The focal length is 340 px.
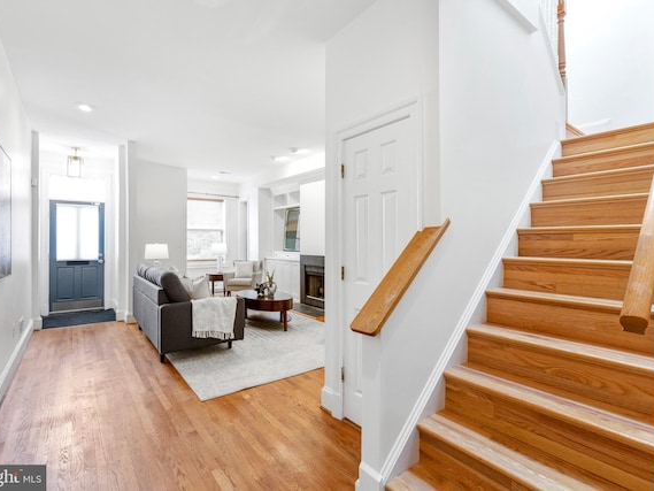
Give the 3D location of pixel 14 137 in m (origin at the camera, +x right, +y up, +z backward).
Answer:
(-2.97, 1.03, -3.29)

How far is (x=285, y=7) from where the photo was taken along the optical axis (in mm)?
2231

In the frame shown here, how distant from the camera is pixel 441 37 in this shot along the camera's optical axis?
176cm

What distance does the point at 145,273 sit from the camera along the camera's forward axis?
4.26 metres

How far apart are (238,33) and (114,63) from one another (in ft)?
4.05

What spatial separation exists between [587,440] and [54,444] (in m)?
2.84

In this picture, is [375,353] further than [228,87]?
No

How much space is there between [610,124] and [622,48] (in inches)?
30.3

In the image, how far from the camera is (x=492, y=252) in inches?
84.9

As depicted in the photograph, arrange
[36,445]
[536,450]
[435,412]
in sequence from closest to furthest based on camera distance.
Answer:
[536,450]
[435,412]
[36,445]

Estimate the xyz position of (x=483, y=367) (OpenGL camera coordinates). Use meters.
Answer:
(0.85, -0.66, -1.83)

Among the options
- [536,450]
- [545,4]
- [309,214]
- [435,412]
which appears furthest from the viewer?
[309,214]

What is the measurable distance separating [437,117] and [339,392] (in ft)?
6.22

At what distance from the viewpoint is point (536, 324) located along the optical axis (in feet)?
6.02

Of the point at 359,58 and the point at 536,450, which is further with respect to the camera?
the point at 359,58

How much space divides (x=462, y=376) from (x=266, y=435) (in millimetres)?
1305

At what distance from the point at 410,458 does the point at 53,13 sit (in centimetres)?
347

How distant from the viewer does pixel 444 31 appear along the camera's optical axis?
5.81ft

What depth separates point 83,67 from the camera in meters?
2.98

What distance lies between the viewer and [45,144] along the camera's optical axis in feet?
17.2

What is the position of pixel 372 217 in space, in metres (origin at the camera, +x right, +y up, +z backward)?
(0.30, 0.18, -2.22)

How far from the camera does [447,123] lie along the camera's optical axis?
1.79 metres

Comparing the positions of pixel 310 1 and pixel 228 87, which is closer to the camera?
pixel 310 1
